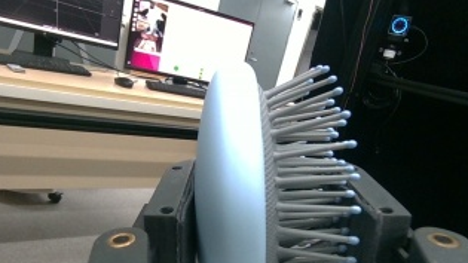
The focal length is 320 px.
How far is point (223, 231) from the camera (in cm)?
7.5
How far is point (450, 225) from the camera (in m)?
1.12
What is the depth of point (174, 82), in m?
1.64
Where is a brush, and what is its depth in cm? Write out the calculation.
Position in the image: (274, 192)
Edges: (196, 204), (351, 204)
Span in the image = 351 − 196 = 155 px
True span ≈ 4.3 cm
Distance from the camera = focal length × true span ÷ span in the image = 320 × 4.3 ÷ 155 = 8.9 cm
